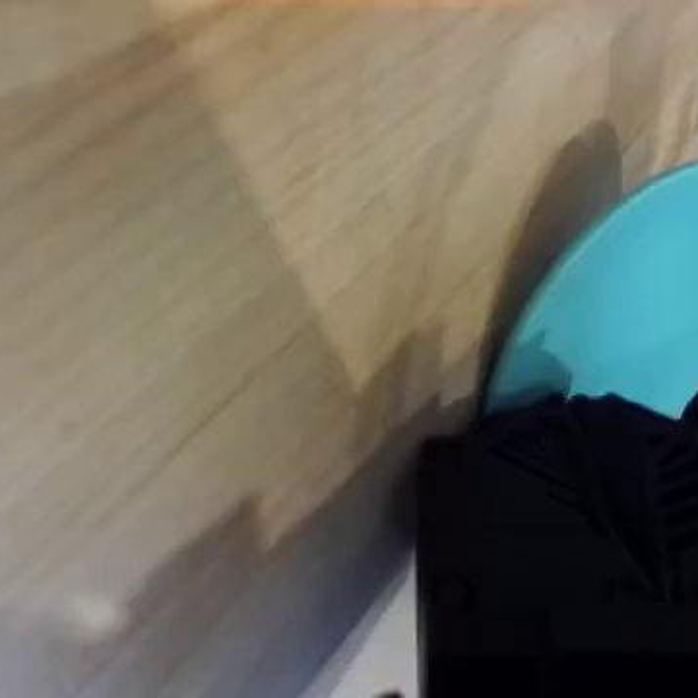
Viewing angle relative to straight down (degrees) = 60
